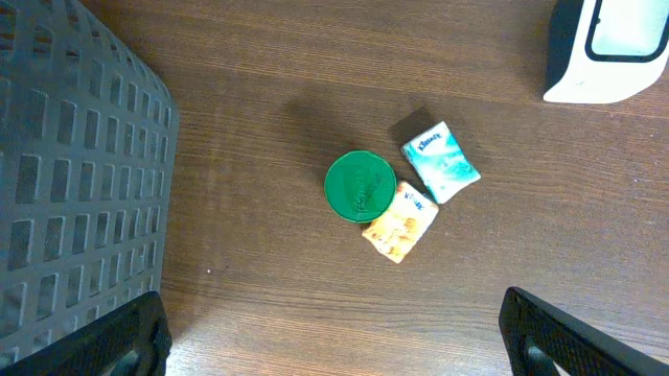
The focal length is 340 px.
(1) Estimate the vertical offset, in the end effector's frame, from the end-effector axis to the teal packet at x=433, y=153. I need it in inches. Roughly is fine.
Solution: down by 2 inches
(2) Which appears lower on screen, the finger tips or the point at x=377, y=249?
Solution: the finger tips
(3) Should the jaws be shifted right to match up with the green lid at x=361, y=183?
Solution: yes
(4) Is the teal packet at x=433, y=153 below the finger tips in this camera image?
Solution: no
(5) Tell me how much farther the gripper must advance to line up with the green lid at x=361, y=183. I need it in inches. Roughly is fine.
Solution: ~8 inches
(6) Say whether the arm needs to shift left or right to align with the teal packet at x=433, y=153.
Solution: right
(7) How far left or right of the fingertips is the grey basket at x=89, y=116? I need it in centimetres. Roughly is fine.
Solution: left by 18 centimetres
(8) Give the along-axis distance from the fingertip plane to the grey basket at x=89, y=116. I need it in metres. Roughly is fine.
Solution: ~0.17 metres
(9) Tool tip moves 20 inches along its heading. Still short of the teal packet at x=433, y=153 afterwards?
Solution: no
